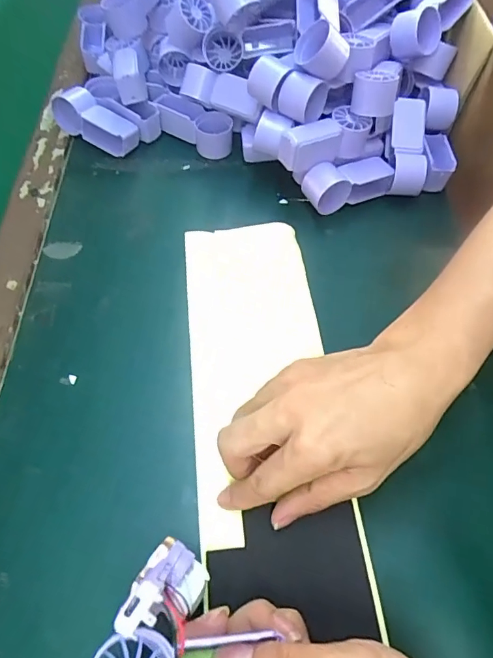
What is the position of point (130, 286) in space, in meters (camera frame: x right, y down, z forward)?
(-0.101, -0.037, 0.395)

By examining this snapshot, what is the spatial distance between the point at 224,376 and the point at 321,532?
13.1cm

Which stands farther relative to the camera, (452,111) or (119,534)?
(452,111)

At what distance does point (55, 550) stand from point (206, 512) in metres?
0.10

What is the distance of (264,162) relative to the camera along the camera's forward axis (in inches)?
18.98

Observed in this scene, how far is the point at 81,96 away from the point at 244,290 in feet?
0.93

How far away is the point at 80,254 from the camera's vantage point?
0.41 meters

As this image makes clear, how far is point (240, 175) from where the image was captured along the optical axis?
1.579 feet

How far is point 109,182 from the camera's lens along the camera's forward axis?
18.35 inches

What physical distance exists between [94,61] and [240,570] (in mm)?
566

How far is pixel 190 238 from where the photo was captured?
1.407 feet

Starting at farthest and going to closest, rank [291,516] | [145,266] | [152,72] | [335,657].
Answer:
[152,72] > [145,266] > [291,516] > [335,657]

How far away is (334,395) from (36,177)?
14.98 inches

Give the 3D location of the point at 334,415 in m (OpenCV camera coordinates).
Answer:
(0.050, 0.048, 0.257)

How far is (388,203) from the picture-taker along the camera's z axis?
46.3cm

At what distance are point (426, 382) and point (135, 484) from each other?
0.21 meters

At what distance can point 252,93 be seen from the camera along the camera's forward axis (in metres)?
0.43

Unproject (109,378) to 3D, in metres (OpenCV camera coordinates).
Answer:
(-0.107, 0.039, 0.357)

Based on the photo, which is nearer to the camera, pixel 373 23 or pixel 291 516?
pixel 291 516

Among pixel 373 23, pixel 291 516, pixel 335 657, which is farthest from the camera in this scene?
pixel 373 23

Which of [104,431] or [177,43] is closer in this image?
[104,431]

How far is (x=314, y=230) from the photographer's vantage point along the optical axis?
0.44 metres

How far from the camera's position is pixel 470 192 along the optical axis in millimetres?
489
